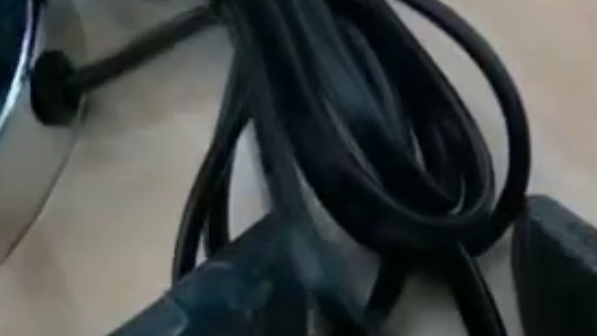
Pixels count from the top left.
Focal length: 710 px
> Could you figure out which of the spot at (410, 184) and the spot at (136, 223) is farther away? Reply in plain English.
Measured from the camera, the farther of the spot at (410, 184) and the spot at (136, 223) is the spot at (136, 223).
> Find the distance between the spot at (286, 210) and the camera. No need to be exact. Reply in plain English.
The distance between the camera and the spot at (286, 210) comes out to 103mm.
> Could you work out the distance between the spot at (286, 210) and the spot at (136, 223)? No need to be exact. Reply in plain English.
Straight-line distance, the spot at (286, 210) to the spot at (136, 223): 37mm.
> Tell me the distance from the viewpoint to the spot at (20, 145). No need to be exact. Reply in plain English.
From the lens, the spot at (20, 145) is about 126mm away.
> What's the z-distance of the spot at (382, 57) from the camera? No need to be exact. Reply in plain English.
Looking through the camera, the spot at (382, 57) is about 108mm away.
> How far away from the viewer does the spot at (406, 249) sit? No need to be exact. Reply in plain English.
The photo places the spot at (406, 249) at a depth of 104mm.
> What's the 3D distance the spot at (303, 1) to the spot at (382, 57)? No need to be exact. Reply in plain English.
The vector from the spot at (303, 1) to the spot at (382, 57) has a length of 15mm.
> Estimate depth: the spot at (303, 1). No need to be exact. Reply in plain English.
The distance between the camera and the spot at (303, 1) comes out to 104mm.
